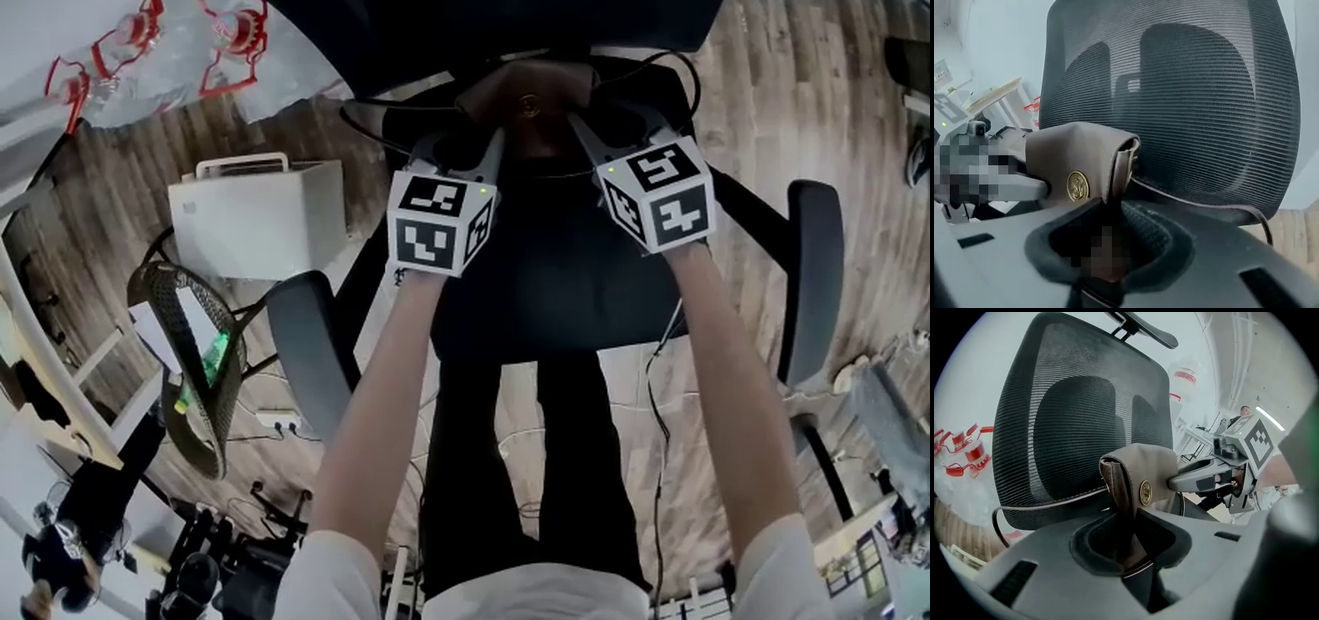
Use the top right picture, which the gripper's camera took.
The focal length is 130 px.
How much distance separates the camera from the spot at pixel 1224,106? I need it in centimeters. 11.4 centimetres
What's the camera depth reading for the bag @ 1082,155? I need it in centimeters. 12.1 centimetres
Who's closer to the camera, the spot at pixel 1091,82 or the spot at pixel 1006,166? The spot at pixel 1006,166
